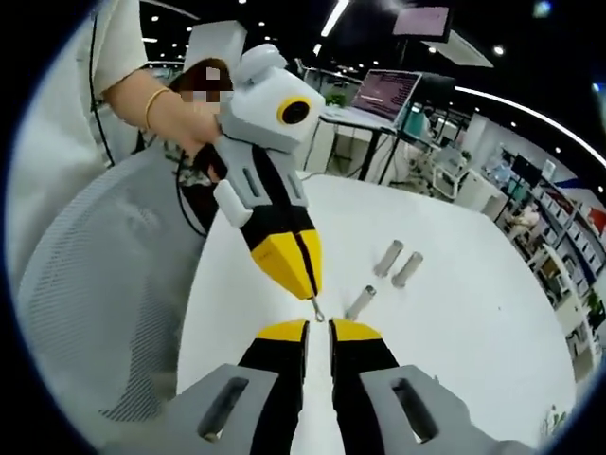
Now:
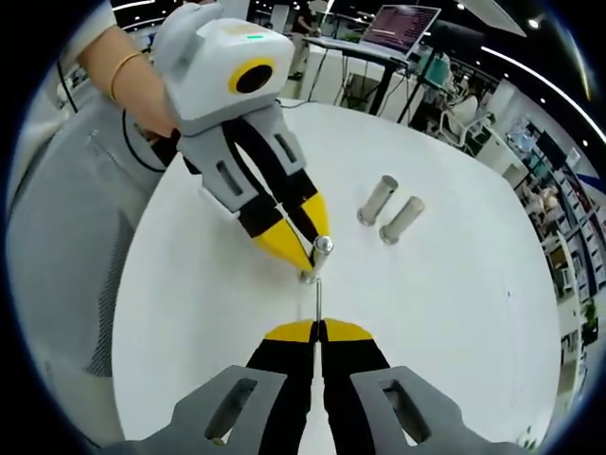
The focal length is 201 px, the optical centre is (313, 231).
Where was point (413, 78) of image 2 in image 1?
[395, 136]
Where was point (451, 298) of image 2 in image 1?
[450, 320]
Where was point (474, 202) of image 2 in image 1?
[459, 245]
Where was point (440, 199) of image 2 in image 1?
[431, 249]
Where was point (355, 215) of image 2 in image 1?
[371, 270]
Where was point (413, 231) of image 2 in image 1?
[414, 277]
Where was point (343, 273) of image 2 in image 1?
[372, 312]
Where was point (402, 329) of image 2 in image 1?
[419, 345]
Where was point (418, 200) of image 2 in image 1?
[419, 254]
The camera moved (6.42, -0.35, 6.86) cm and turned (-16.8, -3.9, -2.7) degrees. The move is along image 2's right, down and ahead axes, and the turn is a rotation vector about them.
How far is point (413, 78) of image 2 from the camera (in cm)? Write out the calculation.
Match in image 1: (395, 136)
Lens distortion: too large to triangulate
Depth ≈ 129.6 cm
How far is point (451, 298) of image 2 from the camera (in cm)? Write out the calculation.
Match in image 1: (450, 320)
Lens distortion: too large to triangulate
Depth ≈ 20.3 cm
